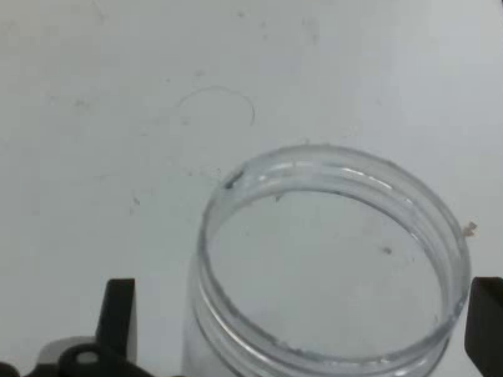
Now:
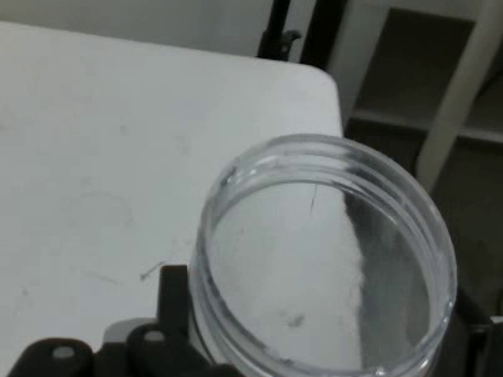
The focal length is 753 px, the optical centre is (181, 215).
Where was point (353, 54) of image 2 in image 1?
out of view
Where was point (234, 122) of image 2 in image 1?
[372, 5]
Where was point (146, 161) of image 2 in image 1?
[269, 52]
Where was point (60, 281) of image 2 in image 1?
[173, 190]
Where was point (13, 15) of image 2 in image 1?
out of view
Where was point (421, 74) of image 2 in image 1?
out of view
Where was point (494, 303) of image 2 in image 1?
out of view
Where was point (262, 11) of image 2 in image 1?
out of view
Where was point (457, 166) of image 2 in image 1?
out of view
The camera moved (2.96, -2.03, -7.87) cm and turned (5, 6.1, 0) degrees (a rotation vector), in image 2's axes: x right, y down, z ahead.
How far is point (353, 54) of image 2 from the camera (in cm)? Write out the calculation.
Match in image 1: out of view, so can't triangulate
Estimated depth ≈ 108.3 cm
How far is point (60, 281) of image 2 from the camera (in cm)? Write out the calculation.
Match in image 1: (173, 190)
Lens distortion: small
Corrected for the turn = (173, 190) rotated by (-5, -6.1, 0) degrees = (92, 256)
Disparity in x = 92 - 60 = 32 px
Pixels from centre = 92 - 181 = -89 px
Depth = (focal length × move right - pixels from centre × move ahead) / disparity = (753 × 2.96 - (-89) × (-7.87)) / 32 = (2228.88 - 700.43) / 32 = 1528.45 / 32 = 47.8 cm
